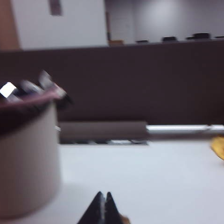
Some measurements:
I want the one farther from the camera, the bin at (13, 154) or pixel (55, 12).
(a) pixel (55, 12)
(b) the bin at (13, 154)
(a) pixel (55, 12)
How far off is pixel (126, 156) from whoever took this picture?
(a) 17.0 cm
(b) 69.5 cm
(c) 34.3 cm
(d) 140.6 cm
(b) 69.5 cm
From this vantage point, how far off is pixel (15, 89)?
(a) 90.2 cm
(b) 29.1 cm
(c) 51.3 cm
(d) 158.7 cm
(c) 51.3 cm
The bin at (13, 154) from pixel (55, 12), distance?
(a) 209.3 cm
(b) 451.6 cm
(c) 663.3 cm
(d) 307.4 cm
(a) 209.3 cm
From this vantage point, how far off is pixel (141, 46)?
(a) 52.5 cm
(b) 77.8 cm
(b) 77.8 cm
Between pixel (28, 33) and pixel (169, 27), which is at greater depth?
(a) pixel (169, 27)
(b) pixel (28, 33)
(a) pixel (169, 27)
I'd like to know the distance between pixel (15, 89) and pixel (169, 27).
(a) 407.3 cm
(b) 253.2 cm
(a) 407.3 cm
